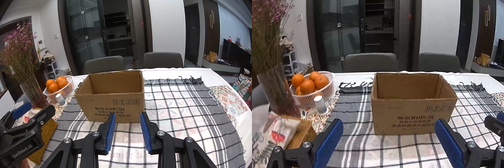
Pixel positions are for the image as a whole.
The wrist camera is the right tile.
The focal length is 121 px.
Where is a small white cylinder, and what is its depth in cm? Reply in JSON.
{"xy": [320, 105], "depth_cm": 41.0}
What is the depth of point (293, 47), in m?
1.367
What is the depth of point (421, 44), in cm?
150.0
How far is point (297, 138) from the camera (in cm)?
21.9
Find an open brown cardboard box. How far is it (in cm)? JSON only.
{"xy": [413, 104], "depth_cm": 29.1}
